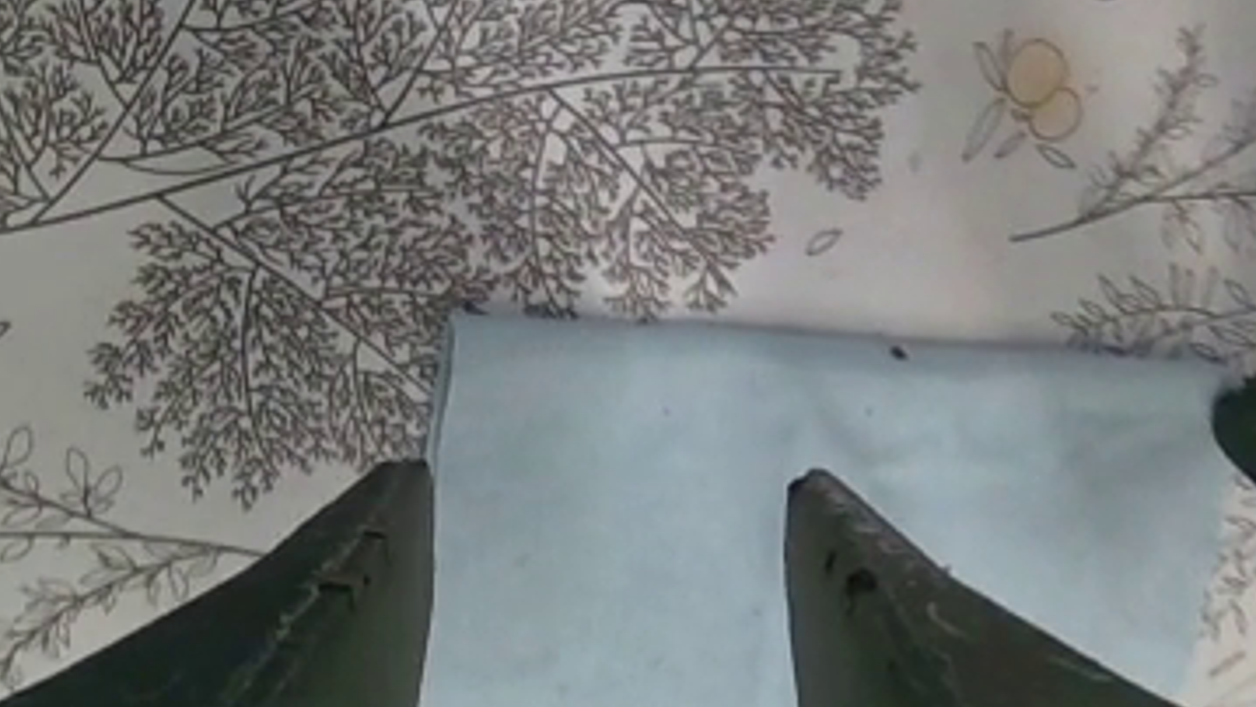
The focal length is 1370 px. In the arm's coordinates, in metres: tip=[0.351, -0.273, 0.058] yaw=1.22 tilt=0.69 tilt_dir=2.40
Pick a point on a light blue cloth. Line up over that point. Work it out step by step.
Light blue cloth: pixel (621, 463)
Where the gripper would land: (509, 386)
Offset right in the picture ≈ 0.017 m
Offset up in the picture ≈ -0.013 m
Picture right, in the arm's axes = (cos(yaw), sin(yaw)) = (cos(1.22), sin(1.22)) = (0.344, 0.939)
Picture up, in the arm's axes = (-sin(yaw), cos(yaw)) = (-0.939, 0.344)
Move = offset right × picture right + offset up × picture up = 0.017 × (0.344, 0.939) + (-0.013) × (-0.939, 0.344) = (0.018, 0.011) m
Goal = tip + move = (0.351, -0.273) + (0.018, 0.011) = (0.369, -0.262) m
Length of the move = √(0.018² + 0.011²) = 0.021 m
Lined up already (within 0.02 m)? 0.021 ≥ 0.02, so no
